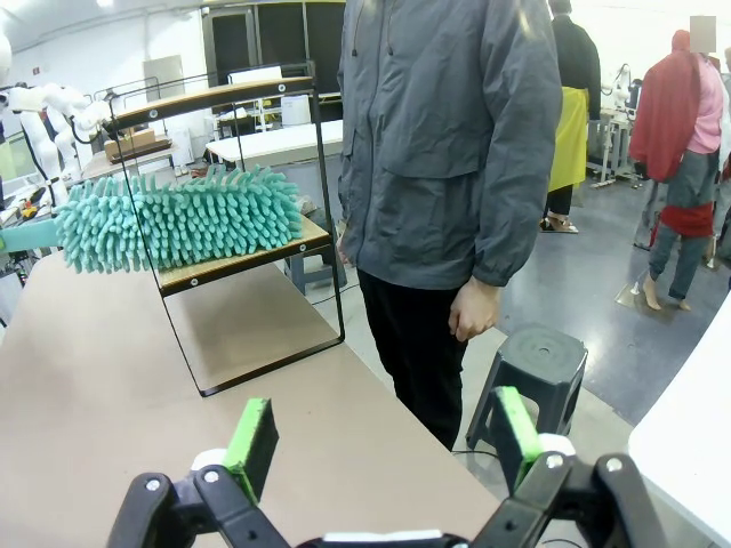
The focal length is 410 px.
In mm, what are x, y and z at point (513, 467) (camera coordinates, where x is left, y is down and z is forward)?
(-43, 54, 108)

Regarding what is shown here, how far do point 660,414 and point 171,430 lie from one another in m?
0.586

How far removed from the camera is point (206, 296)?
0.695 metres

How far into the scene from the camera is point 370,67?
61.3 centimetres

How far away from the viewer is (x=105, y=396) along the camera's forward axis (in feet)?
1.559

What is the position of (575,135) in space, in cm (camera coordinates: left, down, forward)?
(-134.7, -96.6, 229.1)

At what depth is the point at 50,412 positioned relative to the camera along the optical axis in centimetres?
44.1

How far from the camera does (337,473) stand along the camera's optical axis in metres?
0.382

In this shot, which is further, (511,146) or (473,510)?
(511,146)

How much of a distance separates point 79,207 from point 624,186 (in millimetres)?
4604

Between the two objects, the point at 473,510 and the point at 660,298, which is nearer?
the point at 473,510

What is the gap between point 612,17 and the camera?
3.745 meters

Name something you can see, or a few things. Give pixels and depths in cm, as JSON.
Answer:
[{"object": "duster", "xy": [171, 223], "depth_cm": 41.3}, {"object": "shelf", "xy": [246, 264], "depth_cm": 44.1}, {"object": "person", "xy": [447, 150], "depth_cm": 57.3}, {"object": "black stool", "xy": [538, 355], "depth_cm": 114.2}]

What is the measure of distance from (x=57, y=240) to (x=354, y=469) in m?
0.415

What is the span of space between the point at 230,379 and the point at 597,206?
358.6 cm

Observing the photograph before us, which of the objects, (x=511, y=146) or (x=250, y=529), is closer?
(x=250, y=529)

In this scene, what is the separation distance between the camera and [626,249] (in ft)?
8.042

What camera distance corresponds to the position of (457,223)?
62.9 centimetres
